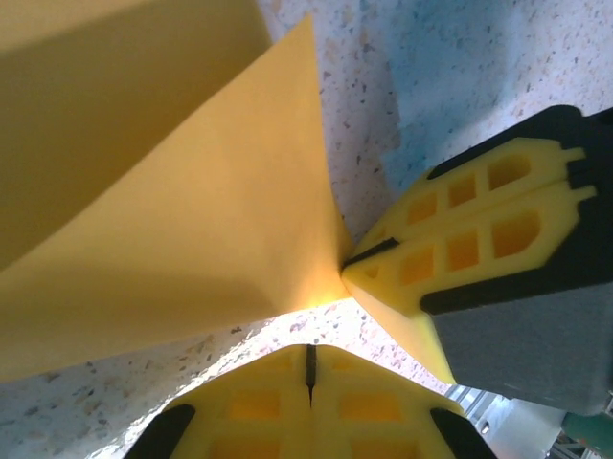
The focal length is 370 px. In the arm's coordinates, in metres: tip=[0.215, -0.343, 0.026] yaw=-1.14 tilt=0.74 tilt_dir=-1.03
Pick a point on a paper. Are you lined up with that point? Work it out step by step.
Paper: at (222, 231)
Going straight down, the gripper lands at: (273, 335)
Gap right in the image ≈ -0.017 m
Gap up in the image ≈ 0.040 m
Image right, in the arm's axes = (cos(yaw), sin(yaw)) = (cos(-1.14), sin(-1.14)) = (0.418, -0.909)
Image up, in the arm's axes = (-sin(yaw), cos(yaw)) = (0.909, 0.418)
Move = gap right · image right + gap up · image up = -0.017 · (0.418, -0.909) + 0.040 · (0.909, 0.418) = (0.029, 0.032) m
New position = tip + move = (0.215, -0.343) + (0.029, 0.032) = (0.244, -0.311) m
Length of the move = √(0.029² + 0.032²) = 0.043 m
Lined up (within 0.02 m)? 0.043 ≥ 0.02, so no
